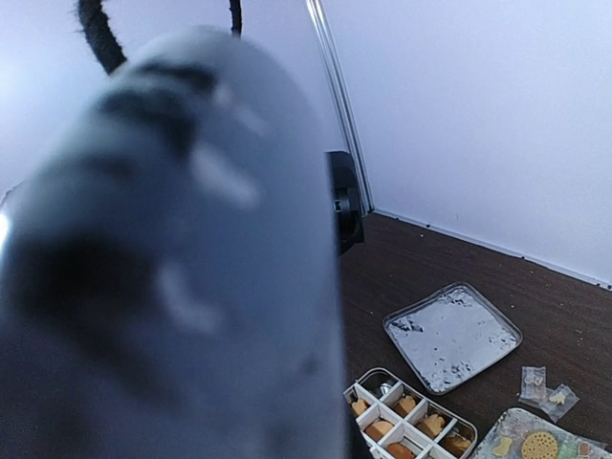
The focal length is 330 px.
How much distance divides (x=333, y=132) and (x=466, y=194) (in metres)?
0.387

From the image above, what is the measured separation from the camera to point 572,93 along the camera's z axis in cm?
37.9

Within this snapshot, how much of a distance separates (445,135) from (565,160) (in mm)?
269

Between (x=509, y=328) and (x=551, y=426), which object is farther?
(x=509, y=328)

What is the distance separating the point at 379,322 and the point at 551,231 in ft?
1.284

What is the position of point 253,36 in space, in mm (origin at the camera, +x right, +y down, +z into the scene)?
(-131, -438, 654)

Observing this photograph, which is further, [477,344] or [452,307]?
[452,307]

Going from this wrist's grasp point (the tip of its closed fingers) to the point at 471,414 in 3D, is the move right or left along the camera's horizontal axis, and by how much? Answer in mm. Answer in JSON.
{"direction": "right", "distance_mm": 219}

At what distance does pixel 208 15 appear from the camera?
0.580 metres

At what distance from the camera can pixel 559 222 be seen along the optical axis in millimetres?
498

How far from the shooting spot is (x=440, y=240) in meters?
0.723

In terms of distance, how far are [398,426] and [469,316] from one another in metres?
0.255

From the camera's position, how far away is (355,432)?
6.4 cm

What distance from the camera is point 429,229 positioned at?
785mm

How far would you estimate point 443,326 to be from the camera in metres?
0.507

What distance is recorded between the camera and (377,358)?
49.6 cm

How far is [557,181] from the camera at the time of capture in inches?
18.63

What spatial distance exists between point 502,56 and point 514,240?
377 millimetres

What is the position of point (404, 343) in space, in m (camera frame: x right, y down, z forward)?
(0.157, 0.195, 0.501)

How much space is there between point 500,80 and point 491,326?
1.428ft

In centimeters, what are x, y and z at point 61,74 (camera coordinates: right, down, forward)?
(-47.5, -29.1, 44.4)

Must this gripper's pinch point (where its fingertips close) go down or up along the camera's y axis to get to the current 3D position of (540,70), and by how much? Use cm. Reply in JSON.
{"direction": "up", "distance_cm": 31.8}

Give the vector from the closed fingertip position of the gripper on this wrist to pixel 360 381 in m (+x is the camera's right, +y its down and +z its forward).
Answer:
(0.067, 0.158, 0.318)

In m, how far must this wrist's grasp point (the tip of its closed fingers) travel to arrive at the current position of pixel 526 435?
0.391

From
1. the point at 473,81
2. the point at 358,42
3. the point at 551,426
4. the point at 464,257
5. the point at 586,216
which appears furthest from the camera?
the point at 358,42

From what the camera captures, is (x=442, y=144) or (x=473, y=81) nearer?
(x=473, y=81)

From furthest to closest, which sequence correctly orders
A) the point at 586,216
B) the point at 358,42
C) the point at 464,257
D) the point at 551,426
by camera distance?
1. the point at 358,42
2. the point at 464,257
3. the point at 586,216
4. the point at 551,426
